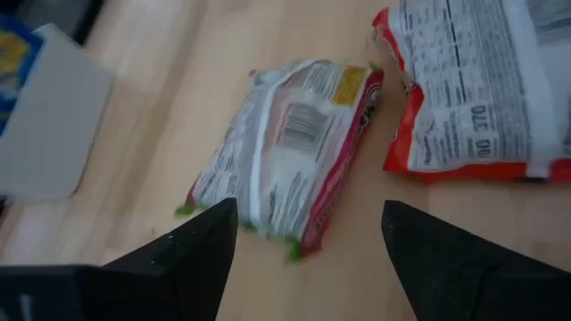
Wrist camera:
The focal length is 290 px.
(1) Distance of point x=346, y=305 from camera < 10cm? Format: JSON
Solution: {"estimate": false}
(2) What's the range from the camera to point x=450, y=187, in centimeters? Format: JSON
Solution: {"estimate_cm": 16.0}
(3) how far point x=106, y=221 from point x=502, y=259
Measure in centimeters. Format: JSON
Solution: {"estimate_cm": 31.5}
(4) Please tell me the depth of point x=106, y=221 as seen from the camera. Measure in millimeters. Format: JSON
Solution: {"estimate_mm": 281}
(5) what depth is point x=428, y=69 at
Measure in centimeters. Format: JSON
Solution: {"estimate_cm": 14.6}
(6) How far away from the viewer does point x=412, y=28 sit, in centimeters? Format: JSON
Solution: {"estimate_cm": 16.0}
